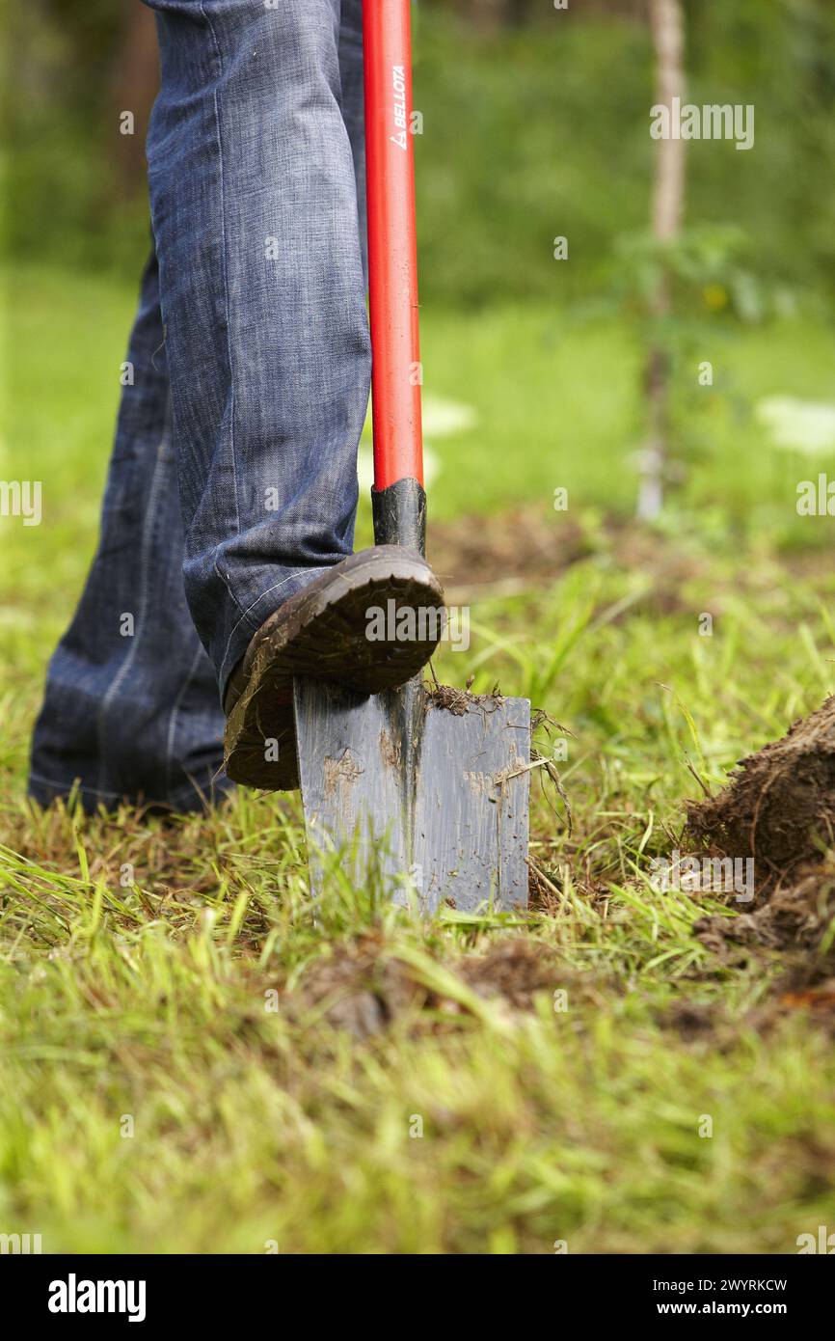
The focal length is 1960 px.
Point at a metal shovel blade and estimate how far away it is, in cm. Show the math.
Position in the image: (417, 791)
Edges: (294, 708), (526, 866)
Apparent size = √((526 - 294)² + (866 - 708)²) = 281 px
Actual size ≈ 22.0 cm
Depth = focal length · actual size / apparent size = 1960 · 22.0 / 281 = 153.5 cm
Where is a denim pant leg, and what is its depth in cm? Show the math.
Position in the image: (134, 626)
Edges: (114, 804), (154, 260)
Apparent size = √((154 - 114)² + (804 - 260)²) = 545 px
Actual size ≈ 51.2 cm
Depth = focal length · actual size / apparent size = 1960 · 51.2 / 545 = 184.1 cm
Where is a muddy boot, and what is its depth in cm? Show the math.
Position in the image: (329, 646)
Edges: (227, 753), (425, 561)
Apparent size = √((425 - 227)² + (753 - 561)²) = 276 px
Actual size ≈ 20.3 cm
Depth = focal length · actual size / apparent size = 1960 · 20.3 / 276 = 144.2 cm
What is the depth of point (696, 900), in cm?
147.5
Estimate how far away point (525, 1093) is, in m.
1.235
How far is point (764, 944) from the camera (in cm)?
139.6
